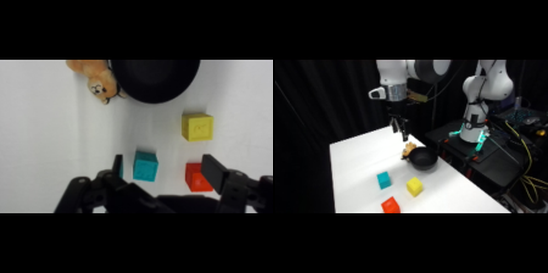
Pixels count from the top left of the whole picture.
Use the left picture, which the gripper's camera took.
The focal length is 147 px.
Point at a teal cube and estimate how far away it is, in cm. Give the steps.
Location: (145, 165)
Endpoints: (143, 179), (147, 152)
Apparent size = sqrt((147 - 143)^2 + (179 - 152)^2) = 27 px
True size ≈ 7.4 cm
Distance from the camera = focal length * true size / apparent size = 147 * 7.4 / 27 = 40.3 cm
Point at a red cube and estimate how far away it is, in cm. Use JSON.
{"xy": [197, 177], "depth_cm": 37.3}
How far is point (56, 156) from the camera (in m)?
0.42
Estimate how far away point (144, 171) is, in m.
0.37
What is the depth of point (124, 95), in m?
0.36
